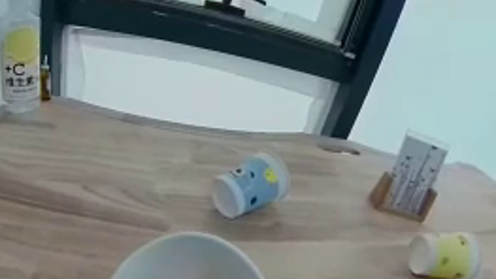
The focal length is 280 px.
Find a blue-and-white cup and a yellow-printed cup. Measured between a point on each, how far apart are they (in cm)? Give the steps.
Blue-and-white cup: at (257, 183), depth ≈ 34.6 cm
Yellow-printed cup: at (449, 257), depth ≈ 31.5 cm
Offset in the image plane ≈ 26.7 cm
Depth offset = 34.6 − 31.5 = 3.1 cm
Straight-line distance = √(offset in the image plane² + depth offset²) = √(26.7² + 3.1²) = 26.9 cm
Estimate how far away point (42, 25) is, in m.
0.576
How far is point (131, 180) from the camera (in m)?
0.357
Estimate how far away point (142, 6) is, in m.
0.662
